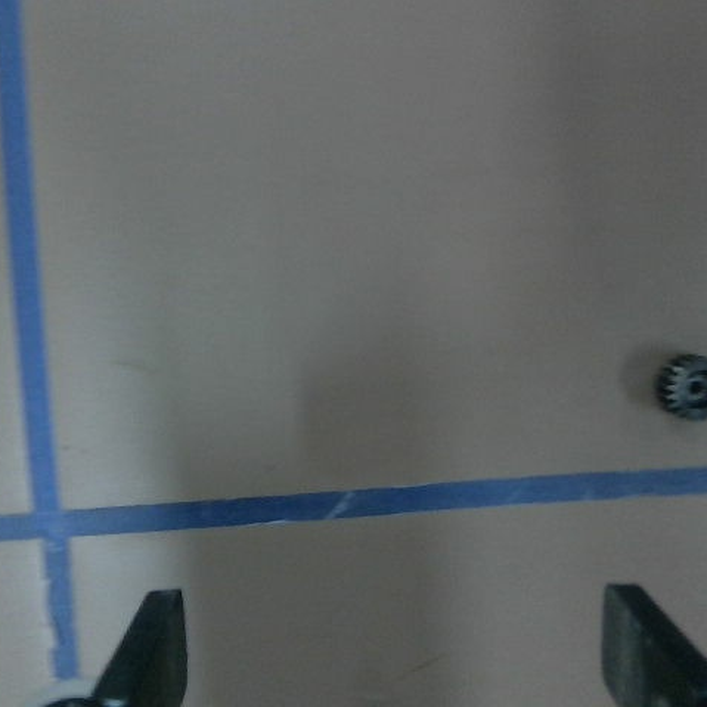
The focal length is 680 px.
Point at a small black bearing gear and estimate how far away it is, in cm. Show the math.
Position in the image: (694, 385)
Endpoints: (693, 354), (693, 419)
Size in the image = 419 - 354 = 65 px
True size ~ 2.2 cm
Depth = focal length * true size / size in the image = 680 * 2.2 / 65 = 23.0 cm
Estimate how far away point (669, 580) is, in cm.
24.4
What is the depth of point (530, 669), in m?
0.248
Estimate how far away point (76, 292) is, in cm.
23.5
